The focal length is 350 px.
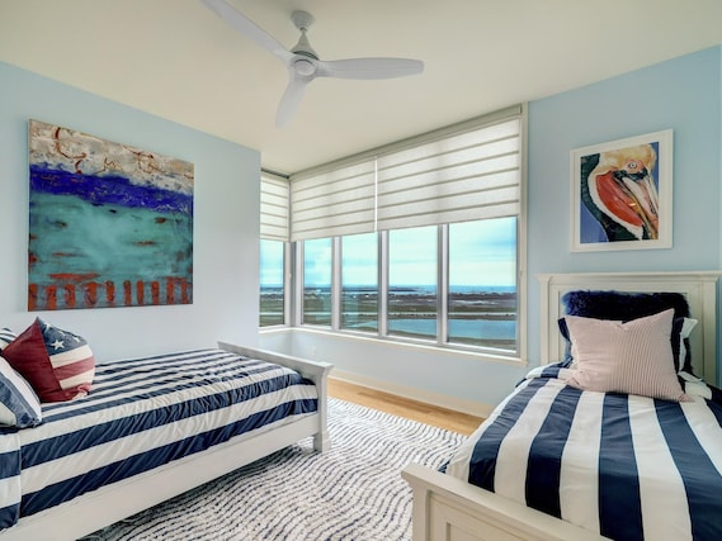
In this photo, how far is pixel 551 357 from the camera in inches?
95.8

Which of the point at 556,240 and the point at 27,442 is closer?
the point at 27,442

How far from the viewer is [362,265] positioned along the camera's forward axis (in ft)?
13.2

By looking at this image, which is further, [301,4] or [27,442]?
[301,4]

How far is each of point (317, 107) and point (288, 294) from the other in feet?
8.32

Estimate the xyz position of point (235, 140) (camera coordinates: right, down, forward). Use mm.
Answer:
(-1244, -1302, 3549)

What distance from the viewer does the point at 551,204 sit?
255 centimetres

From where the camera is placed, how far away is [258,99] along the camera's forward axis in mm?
2716

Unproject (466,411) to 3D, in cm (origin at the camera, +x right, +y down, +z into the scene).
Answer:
(91, 121, 297)

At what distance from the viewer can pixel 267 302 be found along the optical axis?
445 centimetres

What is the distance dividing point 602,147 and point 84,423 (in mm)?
3327

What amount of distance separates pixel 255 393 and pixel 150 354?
4.70ft

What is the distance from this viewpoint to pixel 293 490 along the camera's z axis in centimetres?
195

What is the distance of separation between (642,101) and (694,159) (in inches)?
19.4

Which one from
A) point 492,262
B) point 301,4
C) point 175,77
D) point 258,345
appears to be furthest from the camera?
point 258,345

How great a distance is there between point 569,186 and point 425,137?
1345mm

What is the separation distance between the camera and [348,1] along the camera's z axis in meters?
1.72

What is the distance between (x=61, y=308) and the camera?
2557 mm

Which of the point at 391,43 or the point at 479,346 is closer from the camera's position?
the point at 391,43

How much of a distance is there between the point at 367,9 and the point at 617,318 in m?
2.12

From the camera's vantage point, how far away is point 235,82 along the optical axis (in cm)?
250

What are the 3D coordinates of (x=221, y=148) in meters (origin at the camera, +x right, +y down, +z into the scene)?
(-1.37, -1.20, 3.51)

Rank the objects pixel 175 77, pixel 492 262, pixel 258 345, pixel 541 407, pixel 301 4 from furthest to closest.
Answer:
pixel 258 345
pixel 492 262
pixel 175 77
pixel 301 4
pixel 541 407
